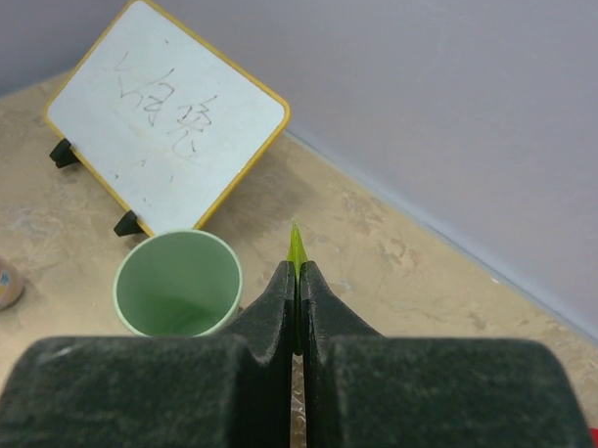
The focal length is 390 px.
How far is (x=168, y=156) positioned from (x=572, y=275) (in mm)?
485

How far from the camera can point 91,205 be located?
474 mm

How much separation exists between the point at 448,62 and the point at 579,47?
0.367 feet

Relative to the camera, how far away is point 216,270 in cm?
31.1

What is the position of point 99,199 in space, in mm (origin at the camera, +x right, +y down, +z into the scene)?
(-251, -31, 481)

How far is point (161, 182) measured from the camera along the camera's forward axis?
441 millimetres

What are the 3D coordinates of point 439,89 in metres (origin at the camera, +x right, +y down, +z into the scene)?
(0.152, -0.145, 0.413)

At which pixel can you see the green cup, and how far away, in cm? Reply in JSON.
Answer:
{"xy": [177, 284], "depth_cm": 33.3}

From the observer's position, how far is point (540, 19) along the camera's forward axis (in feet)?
1.039

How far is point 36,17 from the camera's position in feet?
1.912

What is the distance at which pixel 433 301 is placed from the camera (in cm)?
45.4

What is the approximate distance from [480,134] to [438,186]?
9.2cm

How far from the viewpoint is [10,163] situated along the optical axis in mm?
497

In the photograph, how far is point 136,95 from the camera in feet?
1.557

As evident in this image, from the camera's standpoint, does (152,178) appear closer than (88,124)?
Yes

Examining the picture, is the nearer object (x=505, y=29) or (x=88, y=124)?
(x=505, y=29)

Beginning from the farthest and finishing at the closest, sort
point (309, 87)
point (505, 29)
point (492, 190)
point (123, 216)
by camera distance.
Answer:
point (309, 87) > point (123, 216) > point (492, 190) > point (505, 29)

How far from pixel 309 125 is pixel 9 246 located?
41.4 cm
